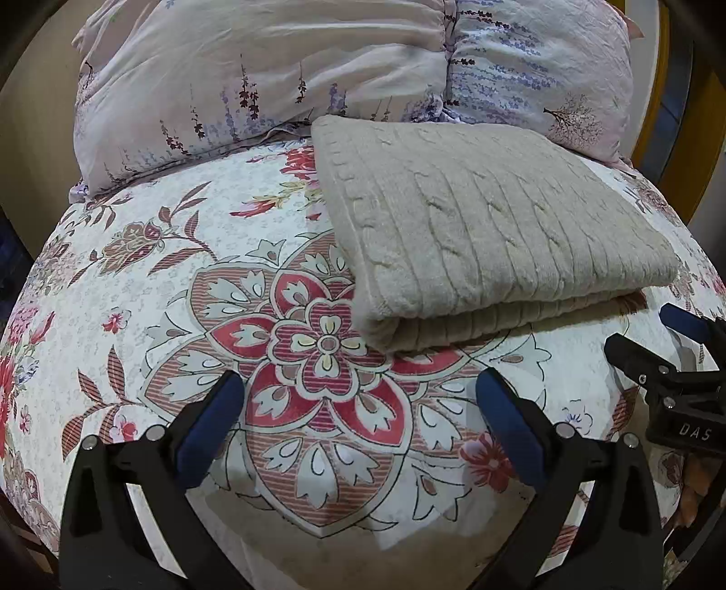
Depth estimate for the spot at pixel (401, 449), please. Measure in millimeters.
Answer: 95
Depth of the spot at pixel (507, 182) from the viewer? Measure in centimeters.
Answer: 11.4
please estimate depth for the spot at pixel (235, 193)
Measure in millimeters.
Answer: 207
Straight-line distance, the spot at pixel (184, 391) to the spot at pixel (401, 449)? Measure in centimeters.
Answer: 10.0
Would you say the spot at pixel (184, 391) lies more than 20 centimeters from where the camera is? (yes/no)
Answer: No
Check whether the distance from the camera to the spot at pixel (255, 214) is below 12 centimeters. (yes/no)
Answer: No
